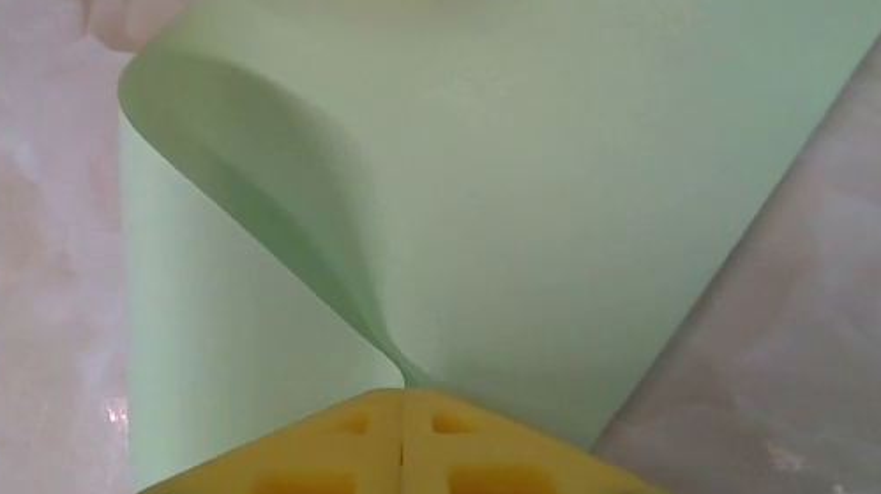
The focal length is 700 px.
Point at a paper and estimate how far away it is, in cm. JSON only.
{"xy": [509, 163], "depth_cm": 10.8}
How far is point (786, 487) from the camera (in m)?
0.090
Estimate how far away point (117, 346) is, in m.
0.121
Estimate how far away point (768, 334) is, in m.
0.094
